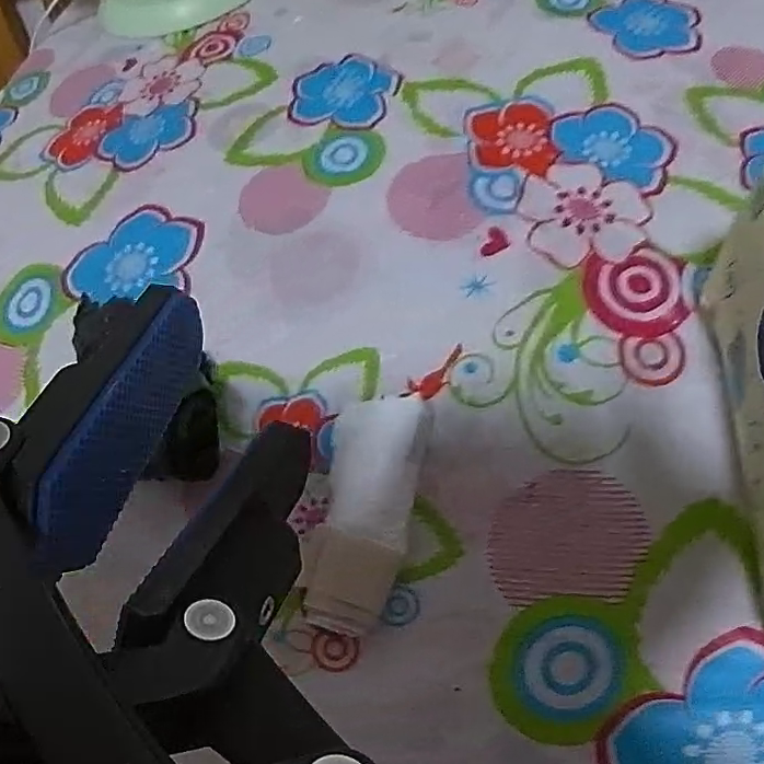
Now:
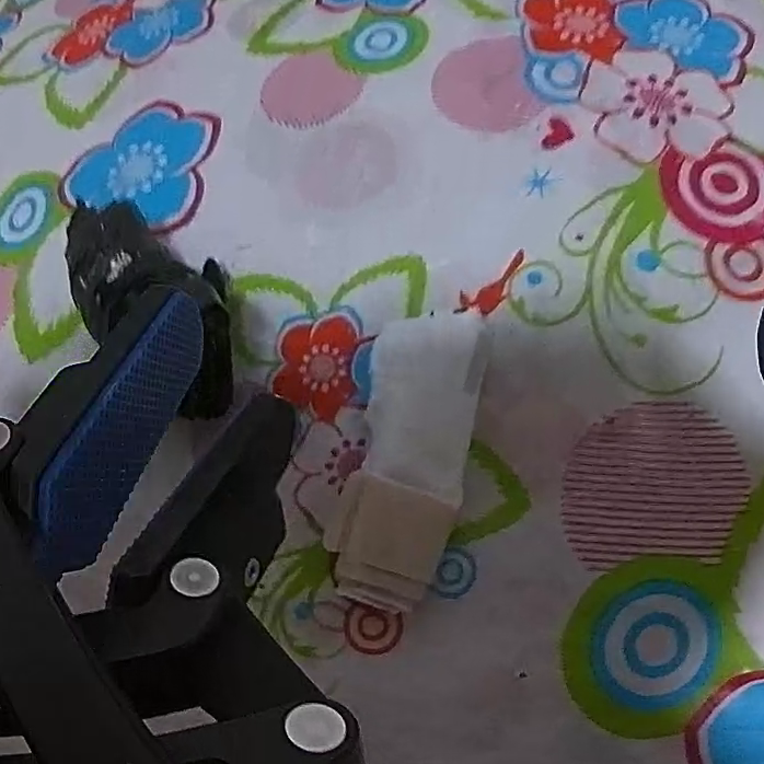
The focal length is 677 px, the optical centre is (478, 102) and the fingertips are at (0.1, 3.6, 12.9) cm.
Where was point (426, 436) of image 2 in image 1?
[378, 496]
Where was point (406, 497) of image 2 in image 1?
[361, 545]
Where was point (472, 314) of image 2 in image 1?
[417, 397]
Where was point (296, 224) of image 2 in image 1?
[270, 319]
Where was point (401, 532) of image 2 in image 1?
[357, 573]
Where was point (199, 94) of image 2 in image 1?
[184, 200]
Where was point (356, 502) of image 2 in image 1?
[320, 549]
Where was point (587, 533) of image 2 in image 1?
[511, 576]
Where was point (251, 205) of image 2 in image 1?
[231, 301]
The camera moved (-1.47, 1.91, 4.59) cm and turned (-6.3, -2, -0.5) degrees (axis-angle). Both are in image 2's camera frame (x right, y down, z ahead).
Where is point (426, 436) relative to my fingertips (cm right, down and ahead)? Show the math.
In image 1: (378, 496)
Lens distortion: too large to triangulate
Estimated depth ≈ 18.0 cm
Right of the camera ≈ -1.5 cm
Down from the camera ≈ 9.8 cm
From the fingertips = (right, down, depth) − fingertips = (-1.5, 9.8, 18.0) − (0.1, 3.6, 12.9) = (-1.6, 6.2, 5.1) cm
Between the fingers? no
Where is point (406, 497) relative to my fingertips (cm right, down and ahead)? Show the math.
In image 1: (361, 545)
Lens distortion: too large to triangulate
Estimated depth ≈ 16.7 cm
Right of the camera ≈ -2.0 cm
Down from the camera ≈ 11.2 cm
From the fingertips = (right, down, depth) − fingertips = (-2.0, 11.2, 16.7) − (0.1, 3.6, 12.9) = (-2.1, 7.6, 3.8) cm
Between the fingers? no
